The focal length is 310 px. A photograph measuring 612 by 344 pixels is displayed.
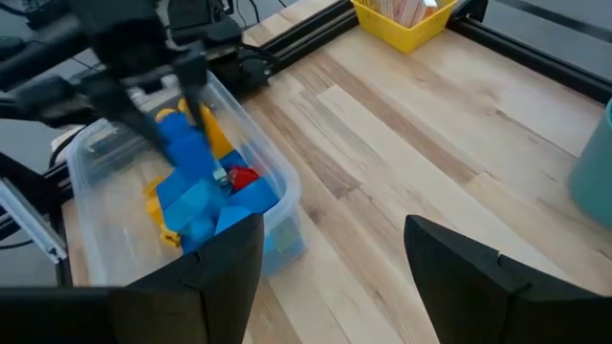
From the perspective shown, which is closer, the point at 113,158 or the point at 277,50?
the point at 113,158

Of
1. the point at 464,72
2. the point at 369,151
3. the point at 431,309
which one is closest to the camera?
the point at 431,309

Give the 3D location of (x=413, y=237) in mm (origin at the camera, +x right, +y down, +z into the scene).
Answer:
(34, 20, 98)

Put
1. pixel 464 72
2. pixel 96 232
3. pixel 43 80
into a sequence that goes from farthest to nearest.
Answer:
1. pixel 464 72
2. pixel 96 232
3. pixel 43 80

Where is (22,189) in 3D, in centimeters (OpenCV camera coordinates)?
(-42.3, 2.3, 45.9)

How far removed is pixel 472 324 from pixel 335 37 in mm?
621

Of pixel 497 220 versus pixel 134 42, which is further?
pixel 497 220

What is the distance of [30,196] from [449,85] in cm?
66.8

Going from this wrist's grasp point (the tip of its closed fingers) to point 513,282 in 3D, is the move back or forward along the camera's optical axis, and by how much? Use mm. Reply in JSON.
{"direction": "back", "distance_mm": 48}

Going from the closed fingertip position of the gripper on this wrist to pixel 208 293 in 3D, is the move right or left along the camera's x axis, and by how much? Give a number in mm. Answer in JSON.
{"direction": "left", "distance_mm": 30}

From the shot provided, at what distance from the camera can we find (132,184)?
1.675 feet

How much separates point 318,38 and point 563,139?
1.400ft

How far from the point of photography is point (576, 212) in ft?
1.135

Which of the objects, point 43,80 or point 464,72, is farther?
point 464,72

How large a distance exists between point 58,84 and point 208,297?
25.8 cm

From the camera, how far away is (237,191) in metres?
0.382

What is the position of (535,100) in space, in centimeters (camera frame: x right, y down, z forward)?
(32.4, -10.4, 43.5)

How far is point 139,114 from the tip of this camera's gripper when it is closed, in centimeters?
22.2

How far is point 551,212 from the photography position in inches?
13.83

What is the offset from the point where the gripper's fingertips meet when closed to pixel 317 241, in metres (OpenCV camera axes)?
(0.004, 0.066, 0.283)

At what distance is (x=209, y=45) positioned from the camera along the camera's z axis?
285mm

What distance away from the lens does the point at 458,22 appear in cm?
53.4

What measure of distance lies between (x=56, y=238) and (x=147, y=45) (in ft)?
1.253

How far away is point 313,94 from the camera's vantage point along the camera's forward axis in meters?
0.538

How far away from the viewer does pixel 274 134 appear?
19.90 inches

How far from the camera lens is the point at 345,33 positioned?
61.2cm

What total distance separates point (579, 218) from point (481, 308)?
38.4 cm
